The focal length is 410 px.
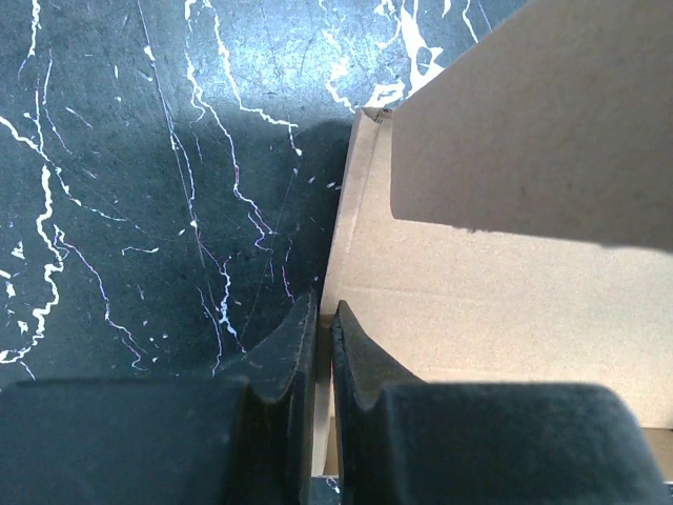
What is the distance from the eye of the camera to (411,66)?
0.505ft

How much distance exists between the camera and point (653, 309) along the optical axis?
0.19 m

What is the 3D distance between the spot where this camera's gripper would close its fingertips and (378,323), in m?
0.04

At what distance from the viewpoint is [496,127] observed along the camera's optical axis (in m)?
0.07

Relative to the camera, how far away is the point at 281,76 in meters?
0.15

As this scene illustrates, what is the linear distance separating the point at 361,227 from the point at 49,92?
0.12 m

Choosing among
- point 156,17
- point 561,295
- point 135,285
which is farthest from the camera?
point 561,295

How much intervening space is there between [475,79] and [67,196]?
136 millimetres

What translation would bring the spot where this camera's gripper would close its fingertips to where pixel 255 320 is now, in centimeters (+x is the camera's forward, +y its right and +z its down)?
(2.2, -2.9, 0.8)

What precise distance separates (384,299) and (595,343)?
108mm

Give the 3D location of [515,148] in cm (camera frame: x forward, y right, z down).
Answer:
(6.9, 3.1, -1.8)

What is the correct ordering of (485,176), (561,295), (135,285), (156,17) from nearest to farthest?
(485,176) < (156,17) < (135,285) < (561,295)

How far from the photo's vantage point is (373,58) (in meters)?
0.15

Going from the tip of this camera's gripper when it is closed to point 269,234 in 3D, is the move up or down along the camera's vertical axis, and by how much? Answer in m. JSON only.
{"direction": "up", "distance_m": 0.027}

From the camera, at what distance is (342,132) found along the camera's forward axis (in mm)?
156

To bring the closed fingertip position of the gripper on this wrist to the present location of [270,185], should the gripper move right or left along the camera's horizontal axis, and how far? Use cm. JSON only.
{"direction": "left", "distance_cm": 2.0}

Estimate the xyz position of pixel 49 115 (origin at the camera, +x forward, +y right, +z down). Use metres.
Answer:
(0.135, -0.092, -0.046)

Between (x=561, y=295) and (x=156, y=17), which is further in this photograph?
(x=561, y=295)

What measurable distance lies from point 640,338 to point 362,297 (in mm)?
140

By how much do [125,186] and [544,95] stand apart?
5.29 inches

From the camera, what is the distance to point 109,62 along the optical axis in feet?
0.44

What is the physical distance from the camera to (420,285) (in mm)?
170

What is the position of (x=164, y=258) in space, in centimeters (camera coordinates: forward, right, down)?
(15.6, -6.2, 0.1)

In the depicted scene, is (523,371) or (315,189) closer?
(315,189)

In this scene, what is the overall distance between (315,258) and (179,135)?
0.07 metres

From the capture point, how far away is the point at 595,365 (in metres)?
0.20

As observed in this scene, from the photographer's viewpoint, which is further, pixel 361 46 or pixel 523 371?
pixel 523 371
